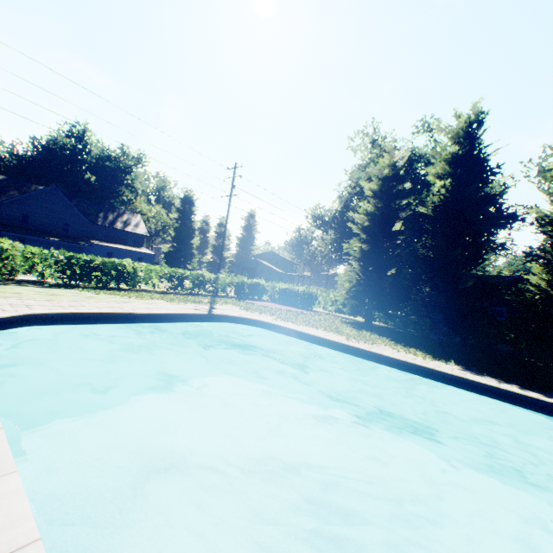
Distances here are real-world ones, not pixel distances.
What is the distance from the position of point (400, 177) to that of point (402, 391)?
14057 mm

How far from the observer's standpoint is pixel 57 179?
180ft

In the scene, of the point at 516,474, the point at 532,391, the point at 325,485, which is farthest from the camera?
the point at 532,391

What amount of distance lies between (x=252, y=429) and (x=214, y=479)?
2.53 meters

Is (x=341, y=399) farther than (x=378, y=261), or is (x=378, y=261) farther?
(x=378, y=261)

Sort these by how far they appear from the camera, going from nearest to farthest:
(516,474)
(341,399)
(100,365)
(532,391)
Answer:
(516,474), (532,391), (100,365), (341,399)

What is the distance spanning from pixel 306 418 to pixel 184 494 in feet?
17.1

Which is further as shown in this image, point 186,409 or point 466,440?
point 186,409

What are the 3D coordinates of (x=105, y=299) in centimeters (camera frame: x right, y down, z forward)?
(-775, 104, 1256)

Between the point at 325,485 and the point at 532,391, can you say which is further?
the point at 532,391

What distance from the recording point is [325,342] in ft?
37.4

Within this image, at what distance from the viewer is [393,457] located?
8109 mm

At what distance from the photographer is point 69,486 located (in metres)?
5.69

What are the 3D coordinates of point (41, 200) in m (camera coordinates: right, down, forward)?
(-35.31, -11.34, 41.47)

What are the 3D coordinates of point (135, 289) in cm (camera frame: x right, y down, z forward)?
(-908, 86, 1777)

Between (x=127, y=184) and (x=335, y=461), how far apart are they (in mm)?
67411

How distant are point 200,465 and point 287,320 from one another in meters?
8.41

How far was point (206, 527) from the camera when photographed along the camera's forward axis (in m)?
5.09

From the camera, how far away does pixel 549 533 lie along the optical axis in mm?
5867

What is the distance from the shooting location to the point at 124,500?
5477 millimetres

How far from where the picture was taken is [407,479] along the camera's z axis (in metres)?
7.14

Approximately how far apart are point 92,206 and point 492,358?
194 ft

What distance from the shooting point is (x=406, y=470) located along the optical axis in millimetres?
7543
